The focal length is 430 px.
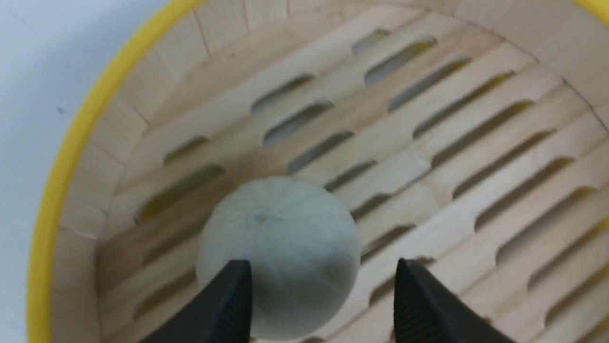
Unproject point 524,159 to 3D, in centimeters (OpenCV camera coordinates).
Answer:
(8.5, -0.5, 16.8)

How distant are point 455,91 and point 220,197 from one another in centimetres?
10.1

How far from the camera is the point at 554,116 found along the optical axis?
0.173 m

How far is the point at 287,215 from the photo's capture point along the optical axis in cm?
12.2

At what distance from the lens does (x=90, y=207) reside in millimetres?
142

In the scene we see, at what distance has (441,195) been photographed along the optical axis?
16.4 cm

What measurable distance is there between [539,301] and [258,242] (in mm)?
107

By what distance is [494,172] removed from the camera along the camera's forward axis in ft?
0.549

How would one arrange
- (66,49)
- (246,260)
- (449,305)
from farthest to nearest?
(66,49) → (246,260) → (449,305)

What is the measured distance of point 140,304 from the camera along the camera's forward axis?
0.147 metres

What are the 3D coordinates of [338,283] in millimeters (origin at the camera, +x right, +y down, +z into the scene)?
(10, 32, 123)

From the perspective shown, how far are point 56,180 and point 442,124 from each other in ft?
0.442

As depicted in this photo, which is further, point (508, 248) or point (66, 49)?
point (66, 49)

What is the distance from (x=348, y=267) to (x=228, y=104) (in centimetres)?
7.8

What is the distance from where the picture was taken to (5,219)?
179 mm

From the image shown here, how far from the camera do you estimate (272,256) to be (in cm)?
11.7

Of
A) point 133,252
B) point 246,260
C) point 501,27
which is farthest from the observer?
point 501,27

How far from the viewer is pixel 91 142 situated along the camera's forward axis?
0.427 feet

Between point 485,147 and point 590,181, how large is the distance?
0.136 feet

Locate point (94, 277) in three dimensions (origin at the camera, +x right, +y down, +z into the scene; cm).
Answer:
(-7.1, 3.6, 14.7)

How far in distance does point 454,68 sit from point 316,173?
72 millimetres

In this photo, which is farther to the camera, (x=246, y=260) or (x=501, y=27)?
(x=501, y=27)

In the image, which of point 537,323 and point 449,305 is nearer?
point 449,305
